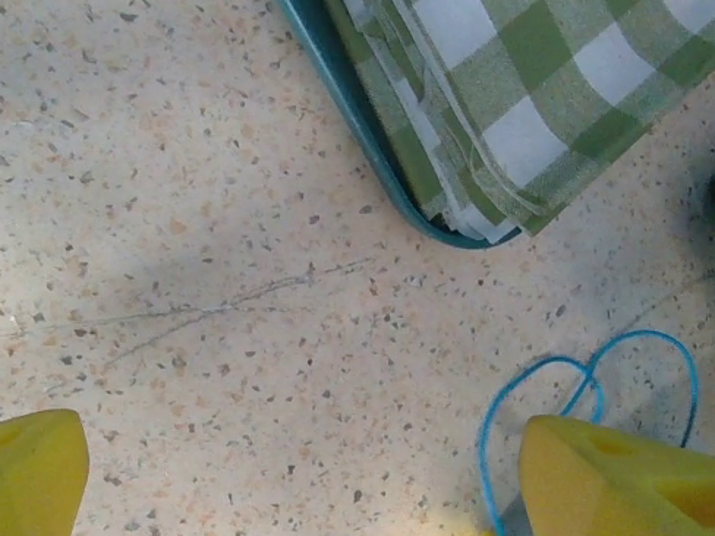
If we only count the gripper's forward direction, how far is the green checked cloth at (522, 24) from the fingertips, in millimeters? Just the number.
140
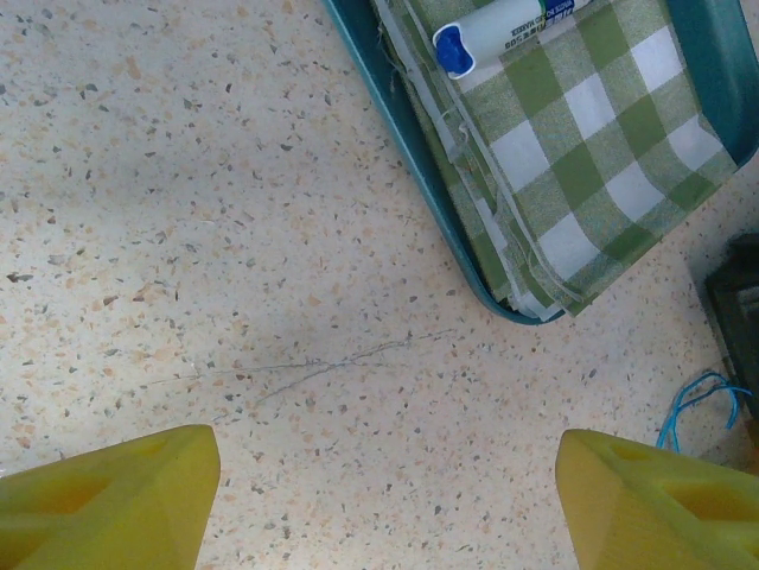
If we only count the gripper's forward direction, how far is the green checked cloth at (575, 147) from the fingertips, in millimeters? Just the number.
156
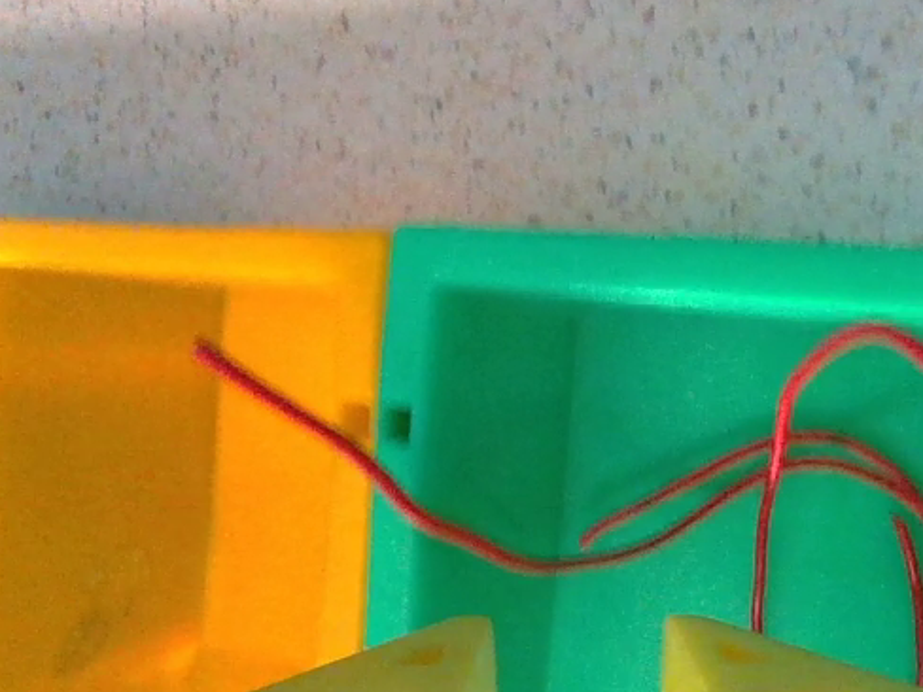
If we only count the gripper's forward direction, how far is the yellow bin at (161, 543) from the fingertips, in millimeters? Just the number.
112
